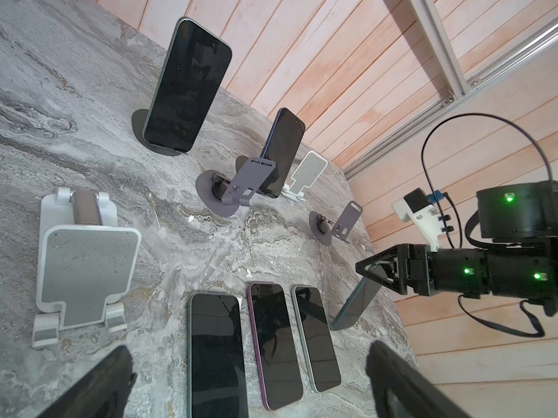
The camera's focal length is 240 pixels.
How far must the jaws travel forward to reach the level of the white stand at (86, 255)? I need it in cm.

9.5 cm

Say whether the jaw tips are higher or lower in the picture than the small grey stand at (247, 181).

lower

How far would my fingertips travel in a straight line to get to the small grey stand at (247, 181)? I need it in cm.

28.0 cm

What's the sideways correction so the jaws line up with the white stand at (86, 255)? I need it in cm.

left: 12.4 cm

